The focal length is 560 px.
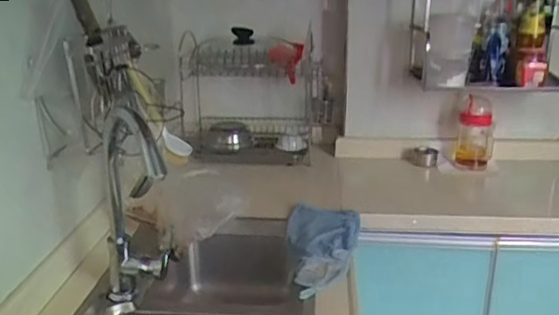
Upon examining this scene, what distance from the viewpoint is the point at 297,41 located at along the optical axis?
1.606m

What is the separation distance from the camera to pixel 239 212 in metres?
1.333

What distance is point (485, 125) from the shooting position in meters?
1.601

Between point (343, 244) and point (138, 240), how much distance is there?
44.4cm

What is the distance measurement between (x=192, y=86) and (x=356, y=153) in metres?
0.581

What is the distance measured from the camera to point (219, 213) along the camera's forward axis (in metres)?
1.279

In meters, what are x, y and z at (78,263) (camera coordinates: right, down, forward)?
(-0.396, 0.210, 1.096)

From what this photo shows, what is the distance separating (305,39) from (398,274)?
27.92 inches

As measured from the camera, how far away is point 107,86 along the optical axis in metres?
0.949

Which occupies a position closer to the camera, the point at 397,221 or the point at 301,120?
the point at 397,221

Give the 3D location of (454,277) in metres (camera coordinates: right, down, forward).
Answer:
(0.451, 0.309, 1.433)

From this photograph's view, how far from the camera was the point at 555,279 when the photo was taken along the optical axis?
1401mm

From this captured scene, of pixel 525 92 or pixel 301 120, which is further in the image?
pixel 301 120

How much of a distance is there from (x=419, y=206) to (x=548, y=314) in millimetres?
479

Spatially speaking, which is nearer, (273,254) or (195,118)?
(273,254)

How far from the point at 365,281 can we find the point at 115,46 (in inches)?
33.80

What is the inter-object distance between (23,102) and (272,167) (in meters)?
0.881

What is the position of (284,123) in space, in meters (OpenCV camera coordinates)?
(0.018, -0.116, 1.879)

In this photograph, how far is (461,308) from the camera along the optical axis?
58.31 inches

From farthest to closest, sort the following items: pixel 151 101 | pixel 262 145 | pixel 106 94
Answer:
pixel 262 145 > pixel 151 101 > pixel 106 94

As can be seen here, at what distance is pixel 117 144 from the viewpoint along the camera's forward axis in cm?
91.7

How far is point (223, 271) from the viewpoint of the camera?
128.5cm

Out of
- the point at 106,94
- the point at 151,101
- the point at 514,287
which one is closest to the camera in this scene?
the point at 106,94
